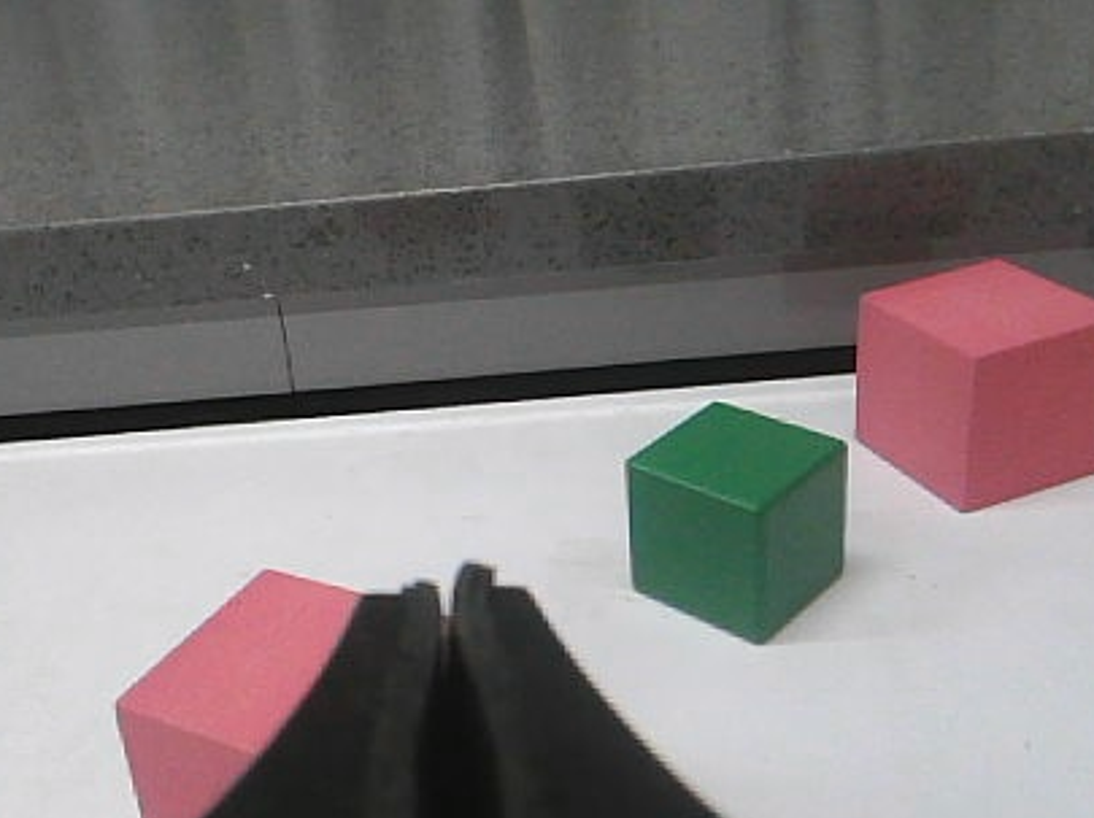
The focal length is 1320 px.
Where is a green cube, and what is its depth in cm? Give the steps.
Location: (738, 498)
Edges: (628, 488), (840, 553)
Size in pixels = √((840 − 628)² + (553 − 488)²) = 222 px
True size ≈ 7.0 cm
Distance from the camera = focal length × true size ÷ size in pixels = 1320 × 7.0 ÷ 222 = 41.6 cm
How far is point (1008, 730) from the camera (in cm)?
36.1
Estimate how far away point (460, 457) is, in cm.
52.2
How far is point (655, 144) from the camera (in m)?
0.540
